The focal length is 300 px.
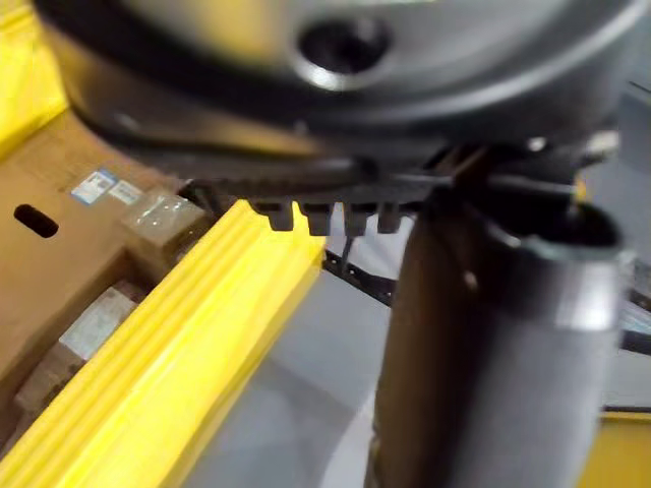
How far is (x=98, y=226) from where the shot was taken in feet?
1.453

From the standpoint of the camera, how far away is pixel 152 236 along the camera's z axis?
0.398 m

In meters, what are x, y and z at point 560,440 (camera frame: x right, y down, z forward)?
(0.033, 0.027, 0.045)

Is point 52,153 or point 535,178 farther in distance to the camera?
point 52,153

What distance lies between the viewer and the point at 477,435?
47 mm

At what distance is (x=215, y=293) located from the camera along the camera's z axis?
0.261 m

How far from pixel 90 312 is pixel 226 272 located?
29.3 centimetres

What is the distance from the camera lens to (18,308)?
0.401 meters

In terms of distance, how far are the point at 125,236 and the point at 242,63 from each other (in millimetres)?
479

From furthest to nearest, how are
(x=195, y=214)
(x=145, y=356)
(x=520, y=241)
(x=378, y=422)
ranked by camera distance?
(x=195, y=214) > (x=145, y=356) > (x=378, y=422) > (x=520, y=241)

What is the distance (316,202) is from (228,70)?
43 mm

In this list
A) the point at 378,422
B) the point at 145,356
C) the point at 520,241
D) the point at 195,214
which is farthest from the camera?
the point at 195,214

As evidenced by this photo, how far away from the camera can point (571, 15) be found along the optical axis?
37 mm

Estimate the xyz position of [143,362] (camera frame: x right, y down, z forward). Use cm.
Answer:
(-15.0, 7.9, 23.4)

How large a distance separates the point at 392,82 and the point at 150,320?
0.268m

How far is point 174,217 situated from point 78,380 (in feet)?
0.774

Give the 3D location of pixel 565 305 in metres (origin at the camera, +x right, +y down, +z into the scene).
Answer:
(0.029, 0.006, 0.039)

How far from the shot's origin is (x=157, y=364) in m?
0.237

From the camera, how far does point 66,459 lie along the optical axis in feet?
0.683

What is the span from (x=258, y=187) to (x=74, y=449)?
0.869 feet

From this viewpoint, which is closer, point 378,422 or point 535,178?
point 535,178

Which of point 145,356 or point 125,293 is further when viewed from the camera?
point 125,293

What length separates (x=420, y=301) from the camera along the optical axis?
55mm
